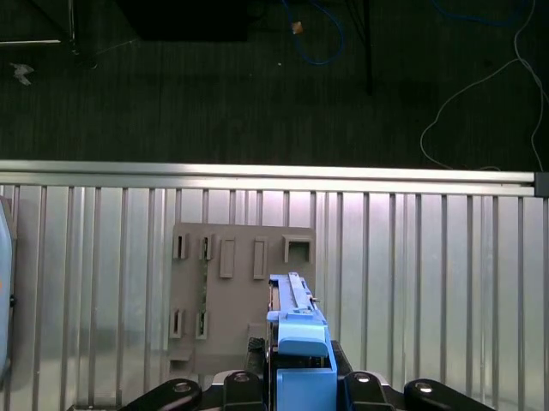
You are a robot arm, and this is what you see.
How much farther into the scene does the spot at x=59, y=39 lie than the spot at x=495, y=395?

0.631 m

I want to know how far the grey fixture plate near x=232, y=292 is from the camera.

0.486 m

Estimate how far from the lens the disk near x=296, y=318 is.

0.132 m

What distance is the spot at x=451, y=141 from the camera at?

1.329 m

